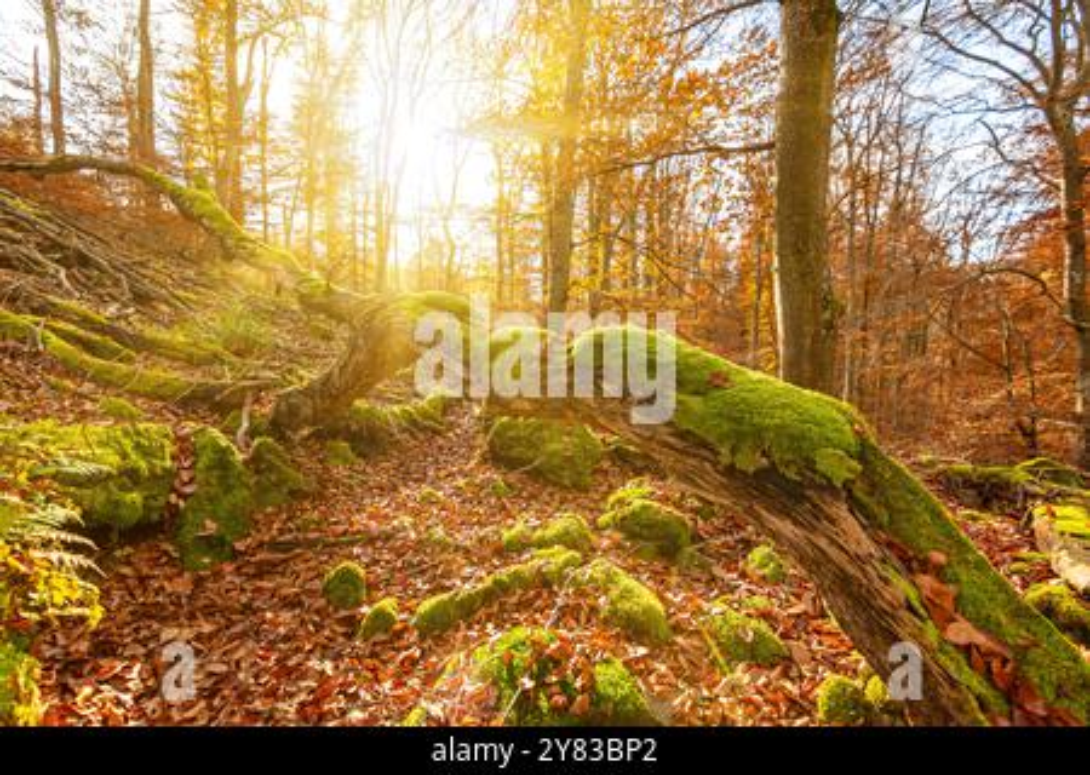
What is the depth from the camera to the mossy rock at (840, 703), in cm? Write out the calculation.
Edges: (816, 706), (870, 706)
Real size across the view ~ 31.9 cm
Size in pixels = 870 - 816 = 54 px
Focal length ~ 500 px
Depth = focal length * real size / size in pixels = 500 * 31.9 / 54 = 295.4 cm
